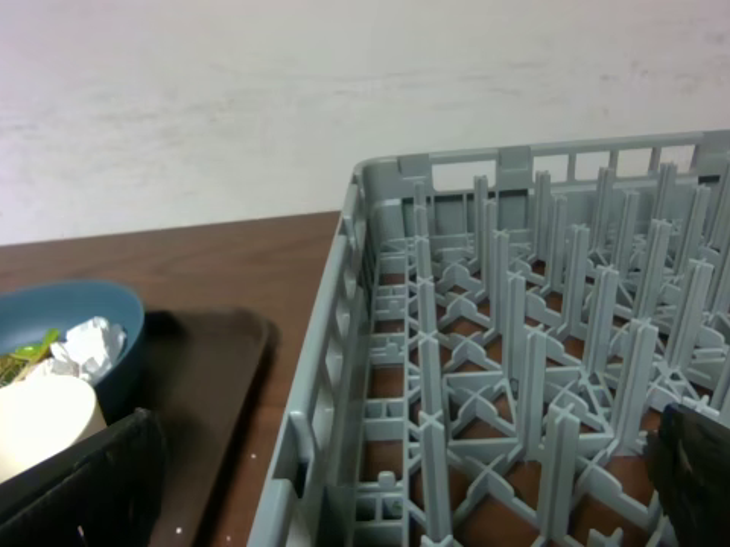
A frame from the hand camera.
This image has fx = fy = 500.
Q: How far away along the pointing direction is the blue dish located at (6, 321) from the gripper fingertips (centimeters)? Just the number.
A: 26.7
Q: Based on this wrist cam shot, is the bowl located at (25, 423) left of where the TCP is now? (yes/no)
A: yes
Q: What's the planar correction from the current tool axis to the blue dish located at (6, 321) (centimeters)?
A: left 31.8, down 12.9
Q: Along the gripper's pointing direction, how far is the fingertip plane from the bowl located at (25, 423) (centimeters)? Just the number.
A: 11.2
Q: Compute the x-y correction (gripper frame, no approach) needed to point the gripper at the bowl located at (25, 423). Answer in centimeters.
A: left 18.3, down 9.5
